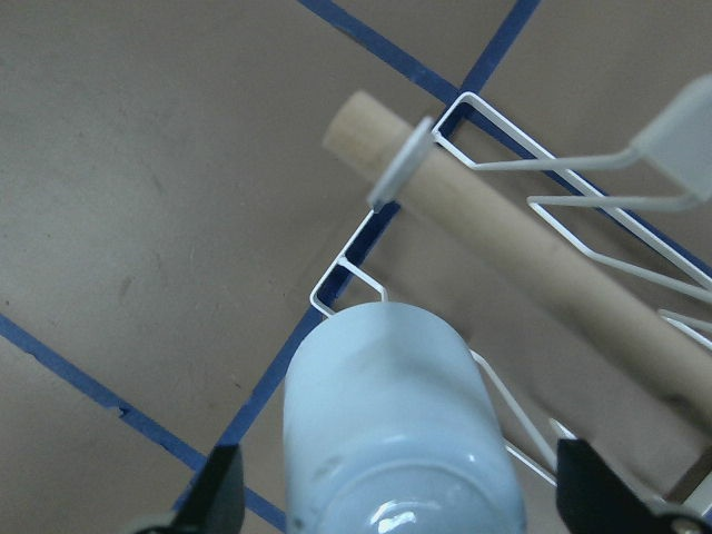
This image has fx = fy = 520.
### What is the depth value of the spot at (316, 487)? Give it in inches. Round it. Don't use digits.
five inches

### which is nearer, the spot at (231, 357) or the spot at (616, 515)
the spot at (616, 515)

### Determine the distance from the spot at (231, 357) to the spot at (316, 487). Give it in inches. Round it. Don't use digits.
seven inches

